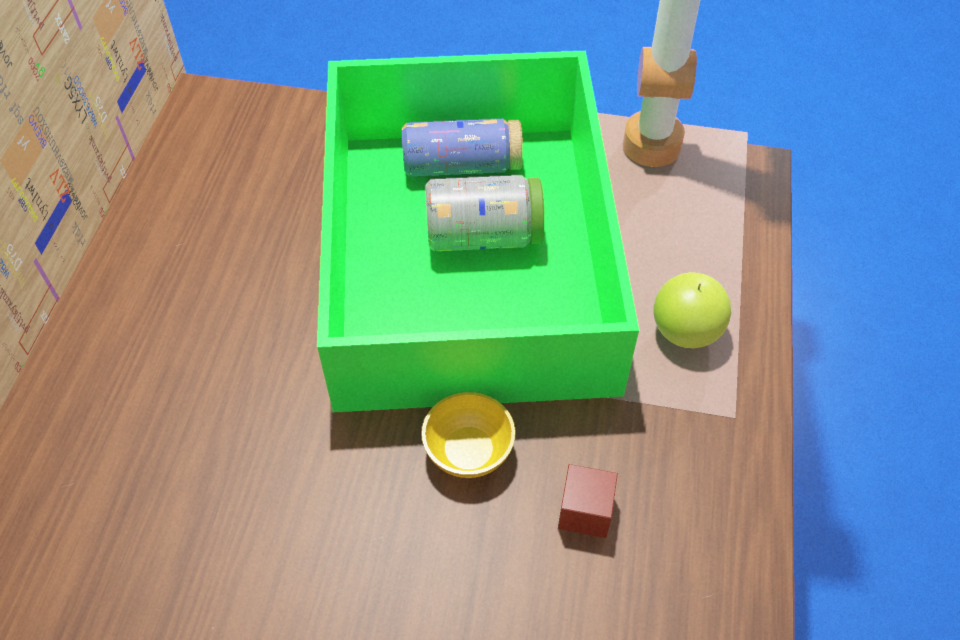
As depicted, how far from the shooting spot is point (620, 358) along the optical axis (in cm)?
94.8

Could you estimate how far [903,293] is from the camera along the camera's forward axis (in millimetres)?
2011

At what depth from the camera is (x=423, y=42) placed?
2473 millimetres

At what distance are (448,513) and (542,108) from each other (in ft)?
1.736

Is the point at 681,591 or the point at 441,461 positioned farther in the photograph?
the point at 441,461

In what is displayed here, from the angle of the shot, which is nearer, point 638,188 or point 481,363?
point 481,363

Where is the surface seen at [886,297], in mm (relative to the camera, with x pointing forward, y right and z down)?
(2005, 838, -46)

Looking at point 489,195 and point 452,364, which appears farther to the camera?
point 489,195

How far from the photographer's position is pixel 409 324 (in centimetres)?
105.7

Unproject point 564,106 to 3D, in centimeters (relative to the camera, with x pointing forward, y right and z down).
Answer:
(119.7, 10.4, -26.3)

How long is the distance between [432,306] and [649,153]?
334 mm

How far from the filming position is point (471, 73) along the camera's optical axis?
1145 millimetres

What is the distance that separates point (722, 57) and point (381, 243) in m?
1.607

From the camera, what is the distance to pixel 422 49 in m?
2.457

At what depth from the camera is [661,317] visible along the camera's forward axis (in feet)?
3.311

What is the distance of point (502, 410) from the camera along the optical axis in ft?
3.145

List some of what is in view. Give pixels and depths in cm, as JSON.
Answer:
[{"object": "bowl", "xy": [468, 434], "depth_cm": 97.8}, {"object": "jar", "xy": [462, 147], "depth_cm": 113.7}]

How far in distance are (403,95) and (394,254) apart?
7.92 inches
